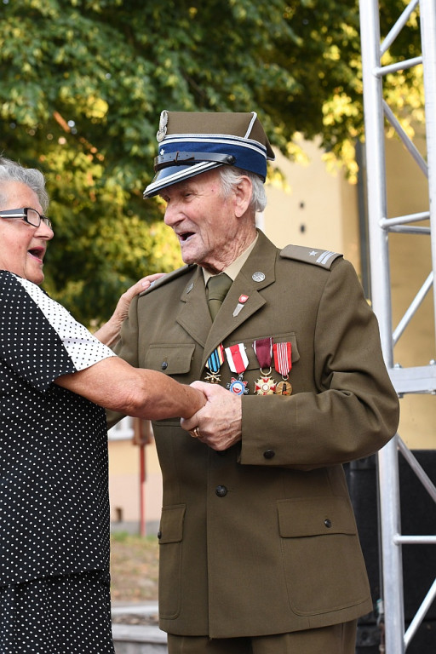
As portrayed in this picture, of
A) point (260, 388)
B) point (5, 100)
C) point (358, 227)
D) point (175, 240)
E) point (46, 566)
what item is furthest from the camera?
point (358, 227)

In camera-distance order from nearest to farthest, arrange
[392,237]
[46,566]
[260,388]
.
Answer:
[46,566], [260,388], [392,237]

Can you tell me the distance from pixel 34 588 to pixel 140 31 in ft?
37.1

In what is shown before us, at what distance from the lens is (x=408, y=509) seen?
31.3 feet

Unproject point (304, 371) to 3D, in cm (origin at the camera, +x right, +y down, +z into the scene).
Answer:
(23, 12, 528)

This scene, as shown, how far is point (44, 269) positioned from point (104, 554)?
12639 millimetres

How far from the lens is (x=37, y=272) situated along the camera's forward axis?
5.35 metres

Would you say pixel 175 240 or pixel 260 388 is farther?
pixel 175 240

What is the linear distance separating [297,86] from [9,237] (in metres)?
11.6

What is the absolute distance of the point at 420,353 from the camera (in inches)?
399

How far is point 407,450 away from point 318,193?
19257mm

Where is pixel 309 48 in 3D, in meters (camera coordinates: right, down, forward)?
(0.81, -2.48, 18.01)

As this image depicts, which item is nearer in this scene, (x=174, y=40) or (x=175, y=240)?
(x=174, y=40)

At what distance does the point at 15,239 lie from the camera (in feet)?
17.3

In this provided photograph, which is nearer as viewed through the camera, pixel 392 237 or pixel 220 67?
pixel 392 237

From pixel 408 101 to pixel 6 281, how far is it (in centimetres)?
1220

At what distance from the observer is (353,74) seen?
18325 mm

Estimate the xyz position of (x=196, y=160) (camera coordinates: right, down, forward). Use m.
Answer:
(-0.06, -0.46, 5.56)

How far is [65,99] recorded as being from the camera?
622 inches

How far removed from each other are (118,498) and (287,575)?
32.1 m

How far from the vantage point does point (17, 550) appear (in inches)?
178

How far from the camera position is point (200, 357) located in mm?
5514

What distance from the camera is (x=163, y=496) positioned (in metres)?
5.55
